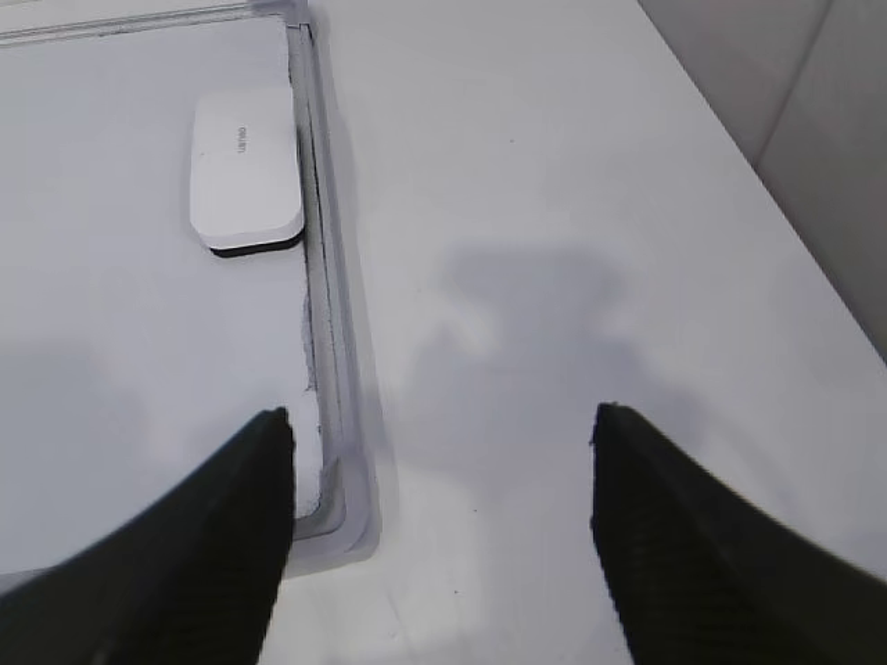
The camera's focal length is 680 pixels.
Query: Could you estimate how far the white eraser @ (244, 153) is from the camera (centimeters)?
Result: 40.3cm
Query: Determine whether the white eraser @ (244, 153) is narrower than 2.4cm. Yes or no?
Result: no
